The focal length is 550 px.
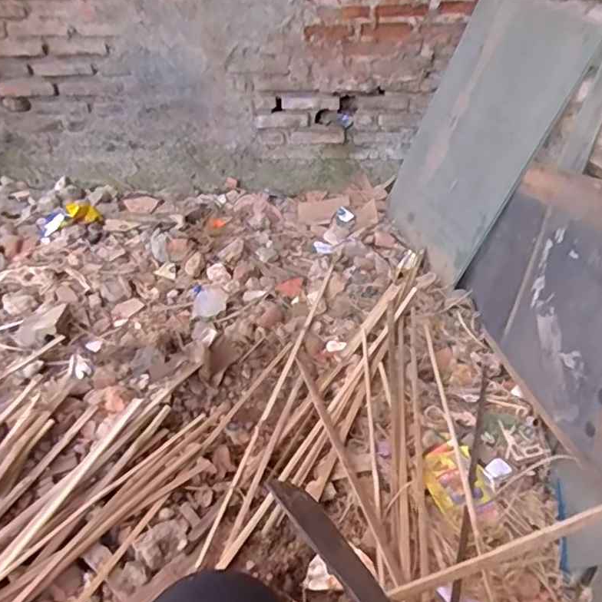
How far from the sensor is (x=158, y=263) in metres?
1.659

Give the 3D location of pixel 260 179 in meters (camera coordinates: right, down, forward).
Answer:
(-0.158, -0.477, 2.122)

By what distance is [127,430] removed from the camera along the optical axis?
1064 mm

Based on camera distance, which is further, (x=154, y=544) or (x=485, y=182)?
(x=485, y=182)

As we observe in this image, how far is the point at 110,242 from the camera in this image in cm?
181.1

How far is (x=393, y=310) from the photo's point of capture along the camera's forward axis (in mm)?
1423

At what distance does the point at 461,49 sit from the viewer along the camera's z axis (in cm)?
173.4

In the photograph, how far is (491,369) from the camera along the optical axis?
4.083ft

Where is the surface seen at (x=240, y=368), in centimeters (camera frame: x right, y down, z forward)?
(-14.2, 16.0, 128.9)

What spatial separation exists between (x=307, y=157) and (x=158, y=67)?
24.60 inches

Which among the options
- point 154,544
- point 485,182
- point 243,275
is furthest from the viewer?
point 243,275

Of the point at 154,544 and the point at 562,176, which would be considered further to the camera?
the point at 562,176

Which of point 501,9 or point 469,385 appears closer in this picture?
point 469,385

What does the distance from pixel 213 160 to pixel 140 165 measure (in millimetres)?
284

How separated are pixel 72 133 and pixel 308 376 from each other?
144.7 centimetres

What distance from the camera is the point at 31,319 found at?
1401 mm

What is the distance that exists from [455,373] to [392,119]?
3.679ft

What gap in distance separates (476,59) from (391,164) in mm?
510

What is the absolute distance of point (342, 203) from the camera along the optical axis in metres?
2.049

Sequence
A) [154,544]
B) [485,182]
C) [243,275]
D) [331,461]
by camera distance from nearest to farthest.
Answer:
[154,544] → [331,461] → [485,182] → [243,275]

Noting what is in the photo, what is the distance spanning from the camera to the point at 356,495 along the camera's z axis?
0.982 meters

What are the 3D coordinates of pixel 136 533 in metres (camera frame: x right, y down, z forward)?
(-0.273, 0.385, 0.912)

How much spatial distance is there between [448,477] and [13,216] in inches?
68.12
